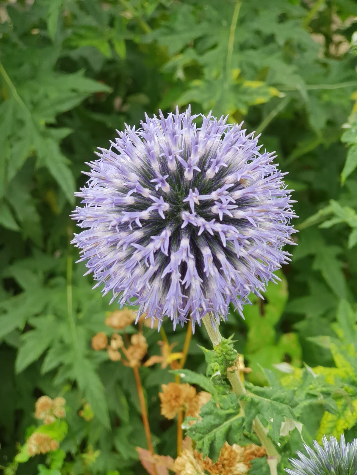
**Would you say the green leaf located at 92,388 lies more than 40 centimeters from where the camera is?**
No.

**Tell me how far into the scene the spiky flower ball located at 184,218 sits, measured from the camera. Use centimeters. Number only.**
14.6

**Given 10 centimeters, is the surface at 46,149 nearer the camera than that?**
No.

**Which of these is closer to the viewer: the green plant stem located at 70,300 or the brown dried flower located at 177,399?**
brown dried flower

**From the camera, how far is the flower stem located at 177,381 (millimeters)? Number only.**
186

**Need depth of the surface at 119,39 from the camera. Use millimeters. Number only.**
237

